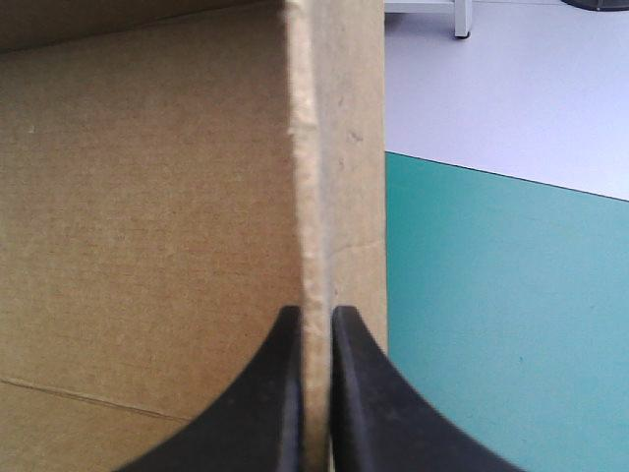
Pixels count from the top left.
[request] Which one is more in the foreground, point (515, 134) or point (477, 176)?
[reply] Point (477, 176).
[request] Which one is more in the foreground, point (625, 332) or point (585, 91)?
[reply] Point (625, 332).
[request] Which one is more in the foreground, point (579, 422) or point (468, 300)?
[reply] Point (579, 422).
[request] Depth reading at point (451, 248)?
[reply] 553 mm.
[request] What's the distance between point (468, 300) and point (515, 134)?
[reply] 1123 mm.
